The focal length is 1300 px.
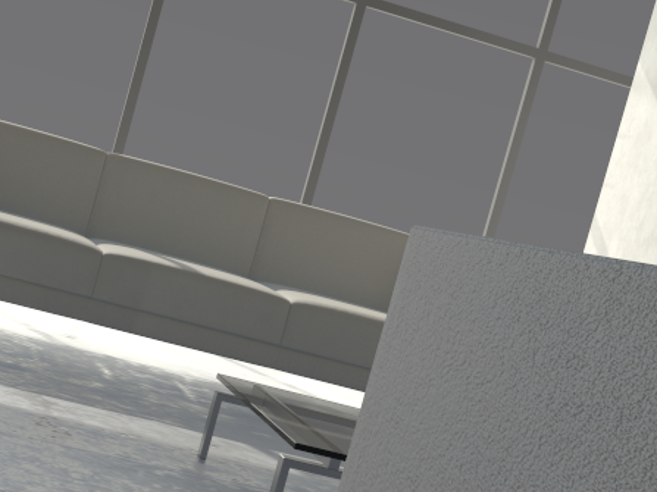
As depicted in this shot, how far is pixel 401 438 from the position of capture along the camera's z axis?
5.20 ft

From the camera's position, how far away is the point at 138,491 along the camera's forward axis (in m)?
2.41

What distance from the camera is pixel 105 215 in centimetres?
422

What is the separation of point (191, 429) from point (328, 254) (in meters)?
1.28

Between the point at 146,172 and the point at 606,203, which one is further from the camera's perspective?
the point at 606,203

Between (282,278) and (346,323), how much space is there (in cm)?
61

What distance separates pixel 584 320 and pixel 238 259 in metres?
3.16

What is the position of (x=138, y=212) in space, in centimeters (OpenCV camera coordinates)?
(-62, -11, 425)

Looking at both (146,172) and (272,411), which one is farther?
(146,172)

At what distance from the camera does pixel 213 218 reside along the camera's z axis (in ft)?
14.2

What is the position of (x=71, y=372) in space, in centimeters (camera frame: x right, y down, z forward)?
(-73, 36, 366)

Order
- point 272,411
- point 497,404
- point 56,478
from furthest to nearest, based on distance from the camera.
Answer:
point 272,411 → point 56,478 → point 497,404

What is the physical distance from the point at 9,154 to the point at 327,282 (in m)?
1.15

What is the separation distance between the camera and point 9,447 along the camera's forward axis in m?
2.46

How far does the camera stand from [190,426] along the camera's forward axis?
3316mm

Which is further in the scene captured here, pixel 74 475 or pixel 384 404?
pixel 74 475

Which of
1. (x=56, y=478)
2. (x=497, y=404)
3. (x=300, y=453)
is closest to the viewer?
(x=497, y=404)

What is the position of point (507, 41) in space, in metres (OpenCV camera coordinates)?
(0.88, -1.01, 6.64)

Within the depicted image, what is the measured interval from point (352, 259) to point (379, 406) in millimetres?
2778

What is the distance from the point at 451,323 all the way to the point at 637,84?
4.35 metres

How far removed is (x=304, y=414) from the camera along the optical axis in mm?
2694

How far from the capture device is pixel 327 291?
4.45 meters

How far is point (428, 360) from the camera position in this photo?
157 cm
